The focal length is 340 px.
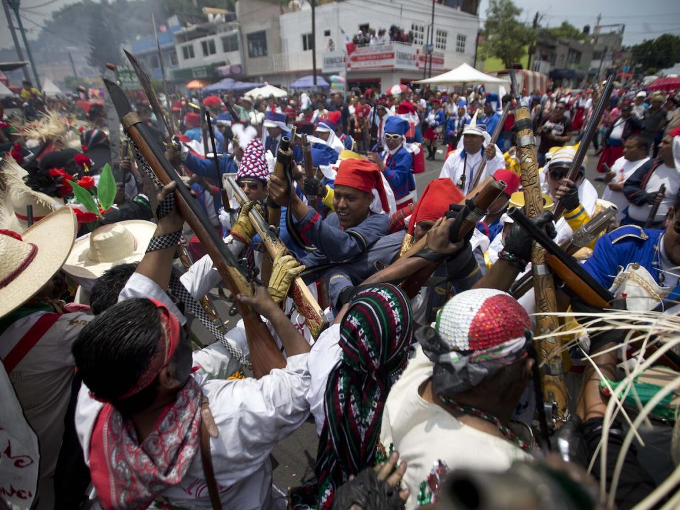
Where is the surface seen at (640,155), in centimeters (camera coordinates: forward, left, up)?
(423, -372, 123)

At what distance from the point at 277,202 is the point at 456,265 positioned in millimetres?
1297

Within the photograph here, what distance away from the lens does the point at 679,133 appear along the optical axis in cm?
372

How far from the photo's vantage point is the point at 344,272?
2.37 metres

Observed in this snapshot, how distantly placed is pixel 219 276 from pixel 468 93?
26432 mm

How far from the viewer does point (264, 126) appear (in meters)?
8.16

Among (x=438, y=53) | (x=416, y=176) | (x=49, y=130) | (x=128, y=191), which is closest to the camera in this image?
(x=128, y=191)

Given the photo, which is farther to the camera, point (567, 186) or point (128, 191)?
point (128, 191)

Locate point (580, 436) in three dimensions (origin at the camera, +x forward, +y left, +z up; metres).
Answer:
(1.29, -0.91, -0.68)

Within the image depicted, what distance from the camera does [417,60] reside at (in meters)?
31.1

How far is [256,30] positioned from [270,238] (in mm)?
44040

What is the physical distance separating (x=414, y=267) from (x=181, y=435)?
1.28 metres

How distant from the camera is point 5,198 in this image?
3.51 meters

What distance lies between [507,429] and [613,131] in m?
9.42

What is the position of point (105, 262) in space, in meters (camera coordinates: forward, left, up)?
(2.67, 1.83, -0.06)

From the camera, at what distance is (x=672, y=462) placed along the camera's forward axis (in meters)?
0.95

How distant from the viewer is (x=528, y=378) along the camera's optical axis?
3.75ft

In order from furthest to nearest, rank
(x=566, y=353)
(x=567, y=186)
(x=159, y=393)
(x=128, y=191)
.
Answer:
(x=128, y=191) → (x=567, y=186) → (x=566, y=353) → (x=159, y=393)

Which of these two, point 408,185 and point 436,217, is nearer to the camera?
point 436,217

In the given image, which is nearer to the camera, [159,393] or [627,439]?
[627,439]

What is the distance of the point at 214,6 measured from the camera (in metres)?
50.2

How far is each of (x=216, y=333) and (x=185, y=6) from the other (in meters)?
65.7

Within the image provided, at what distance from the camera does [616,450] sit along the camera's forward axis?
1.15 m
